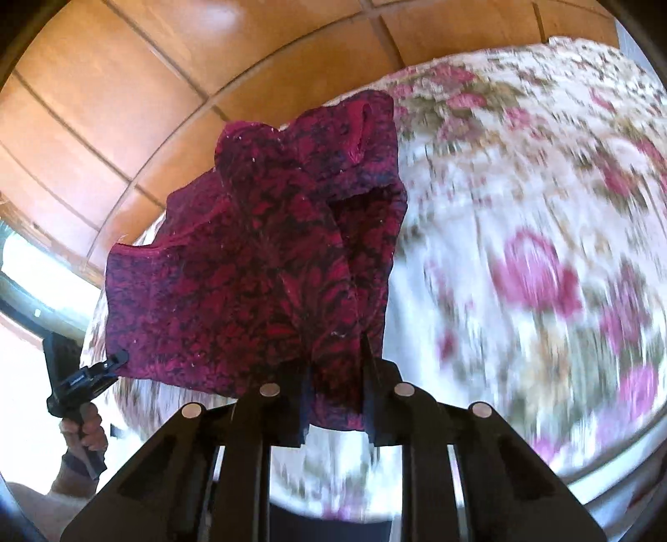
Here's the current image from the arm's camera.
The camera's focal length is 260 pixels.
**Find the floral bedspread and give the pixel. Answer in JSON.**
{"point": [521, 249]}

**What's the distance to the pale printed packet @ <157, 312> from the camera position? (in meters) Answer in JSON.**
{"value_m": null}

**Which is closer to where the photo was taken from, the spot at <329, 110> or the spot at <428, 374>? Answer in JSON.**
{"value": "spot at <428, 374>"}

